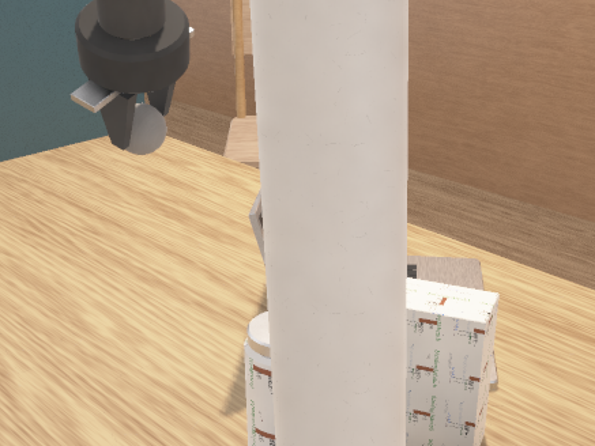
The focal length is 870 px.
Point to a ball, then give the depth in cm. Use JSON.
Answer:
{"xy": [146, 129], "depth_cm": 66.2}

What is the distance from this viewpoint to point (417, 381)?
2.779 ft

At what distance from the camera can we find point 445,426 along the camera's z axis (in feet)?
2.798

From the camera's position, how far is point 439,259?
128.4 centimetres

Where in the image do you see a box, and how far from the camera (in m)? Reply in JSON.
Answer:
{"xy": [448, 369], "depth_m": 0.828}

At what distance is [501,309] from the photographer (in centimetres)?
116.6

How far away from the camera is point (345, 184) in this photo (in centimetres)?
36.2

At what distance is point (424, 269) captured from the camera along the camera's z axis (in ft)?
4.103

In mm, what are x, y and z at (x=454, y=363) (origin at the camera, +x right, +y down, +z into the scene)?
(148, 134, 823)

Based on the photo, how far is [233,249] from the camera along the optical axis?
1.349 metres

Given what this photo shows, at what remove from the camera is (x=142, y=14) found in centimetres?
57.5
